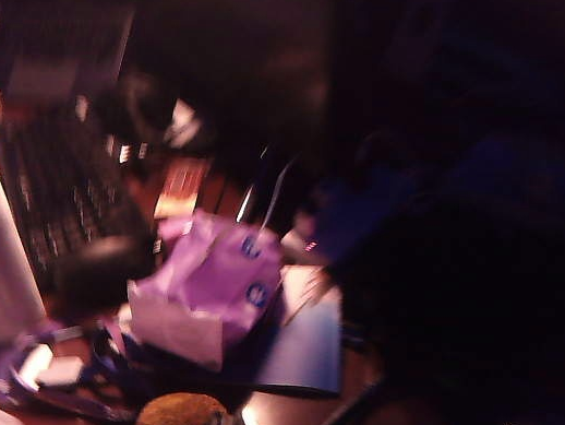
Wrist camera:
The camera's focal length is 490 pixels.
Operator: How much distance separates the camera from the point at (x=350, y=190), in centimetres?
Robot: 62.3
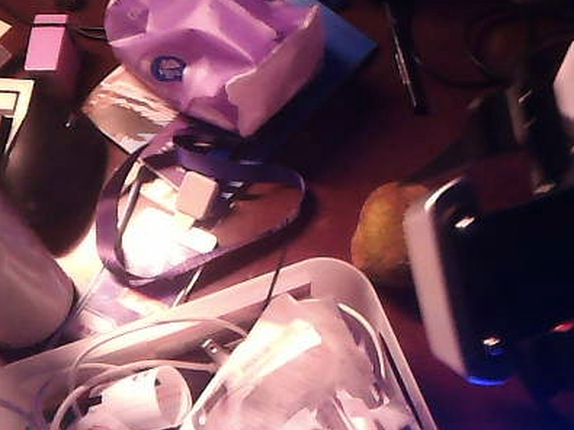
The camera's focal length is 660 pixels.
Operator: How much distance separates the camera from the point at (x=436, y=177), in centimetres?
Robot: 35.0
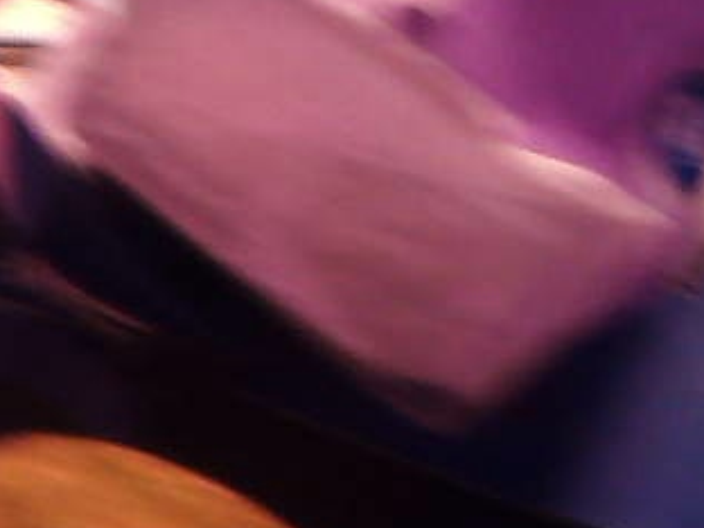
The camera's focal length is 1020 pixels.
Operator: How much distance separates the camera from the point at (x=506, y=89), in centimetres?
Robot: 15.2
